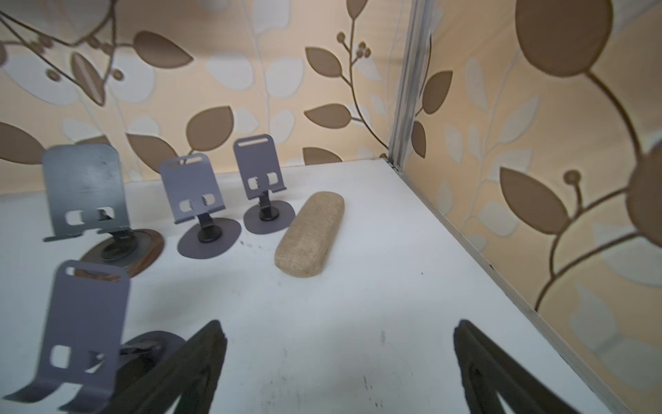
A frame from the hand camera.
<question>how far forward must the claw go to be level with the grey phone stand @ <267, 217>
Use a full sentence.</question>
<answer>Along the gripper's pointing direction, the grey phone stand @ <267, 217> lies ahead of the fingertips by 270 mm.</answer>
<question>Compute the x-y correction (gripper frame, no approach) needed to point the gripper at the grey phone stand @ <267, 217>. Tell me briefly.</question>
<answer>You'd move 116 mm to the left and 104 mm down.</answer>
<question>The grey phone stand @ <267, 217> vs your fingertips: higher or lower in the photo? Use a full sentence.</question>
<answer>The grey phone stand @ <267, 217> is higher in the photo.</answer>
